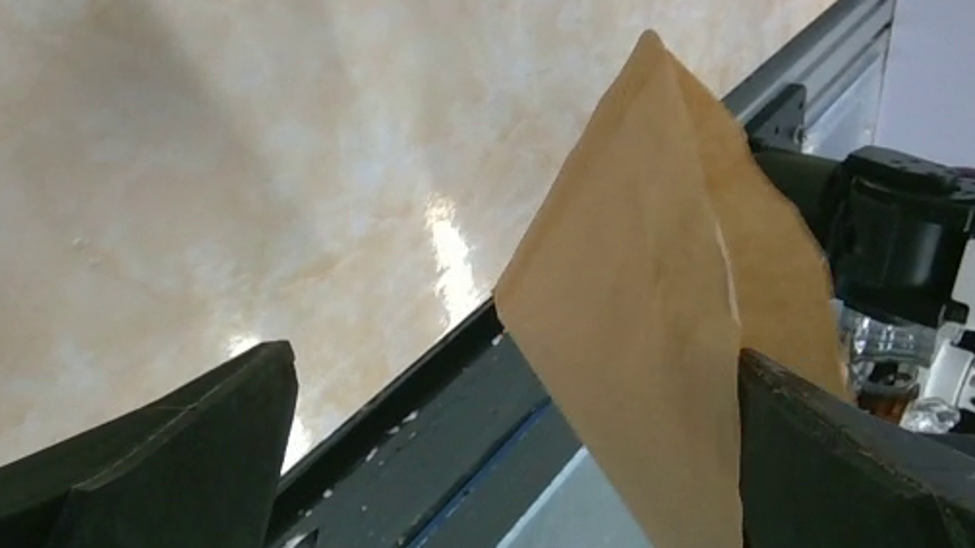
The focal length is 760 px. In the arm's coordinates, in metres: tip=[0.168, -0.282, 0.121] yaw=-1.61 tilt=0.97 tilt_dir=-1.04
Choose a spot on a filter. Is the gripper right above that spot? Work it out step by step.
Filter: at (664, 328)
Spot straight below the gripper: (205, 242)
Offset right in the image ≈ 0.026 m
Offset up in the image ≈ 0.005 m, ignoring height (the point only appears below the landing spot because of the viewpoint)
Image right, in the arm's axes = (cos(yaw), sin(yaw)) = (cos(-1.61), sin(-1.61)) = (-0.039, -0.999)
Image up, in the arm's axes = (-sin(yaw), cos(yaw)) = (0.999, -0.039)
Move = offset right × image right + offset up × image up = 0.026 × (-0.039, -0.999) + 0.005 × (0.999, -0.039) = (0.004, -0.026) m
Target = tip + move = (0.168, -0.282) + (0.004, -0.026) = (0.172, -0.308) m
Length of the move = √(0.004² + (-0.026)²) = 0.026 m
Lined up (within 0.02 m)? 0.026 ≥ 0.02, so no
